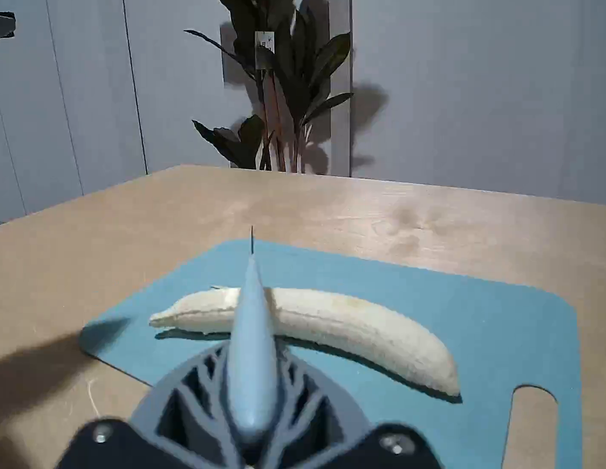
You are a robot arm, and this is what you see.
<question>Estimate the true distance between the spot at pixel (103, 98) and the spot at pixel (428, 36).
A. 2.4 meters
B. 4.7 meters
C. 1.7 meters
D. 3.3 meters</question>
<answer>C. 1.7 meters</answer>
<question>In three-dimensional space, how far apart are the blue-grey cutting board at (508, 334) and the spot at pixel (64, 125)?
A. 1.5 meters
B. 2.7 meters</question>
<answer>B. 2.7 meters</answer>
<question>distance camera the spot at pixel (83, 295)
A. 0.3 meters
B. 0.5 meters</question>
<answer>A. 0.3 meters</answer>
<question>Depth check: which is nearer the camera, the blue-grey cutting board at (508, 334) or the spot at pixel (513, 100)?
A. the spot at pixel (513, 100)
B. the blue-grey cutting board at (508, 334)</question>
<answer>B. the blue-grey cutting board at (508, 334)</answer>
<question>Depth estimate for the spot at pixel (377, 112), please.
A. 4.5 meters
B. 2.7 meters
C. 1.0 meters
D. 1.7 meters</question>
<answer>D. 1.7 meters</answer>
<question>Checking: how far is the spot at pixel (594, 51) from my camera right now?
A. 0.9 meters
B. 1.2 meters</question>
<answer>B. 1.2 meters</answer>
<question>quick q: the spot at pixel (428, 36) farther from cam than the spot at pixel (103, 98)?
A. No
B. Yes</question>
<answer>A. No</answer>
